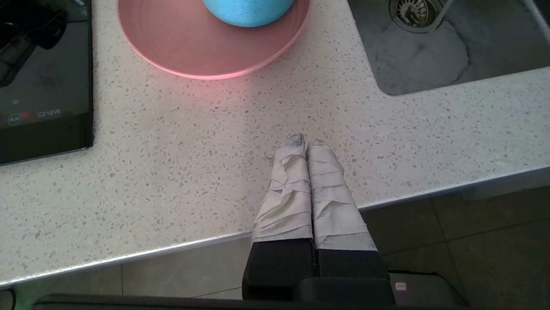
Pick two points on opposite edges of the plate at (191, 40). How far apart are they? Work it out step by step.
Actual span ≈ 16.6 cm
Opposite edges: (127, 40), (296, 40)
Apparent span = 296 − 127 = 169 px
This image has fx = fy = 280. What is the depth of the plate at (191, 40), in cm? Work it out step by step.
Depth = focal length × actual span ÷ apparent span = 280 × 16.6 ÷ 169 = 27.5 cm
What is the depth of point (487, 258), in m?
1.100
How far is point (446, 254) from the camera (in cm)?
110.4
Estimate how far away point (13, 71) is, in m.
0.299
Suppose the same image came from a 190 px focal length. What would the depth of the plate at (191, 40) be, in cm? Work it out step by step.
Depth = focal length × actual span ÷ apparent span = 190 × 16.6 ÷ 169 = 18.7 cm
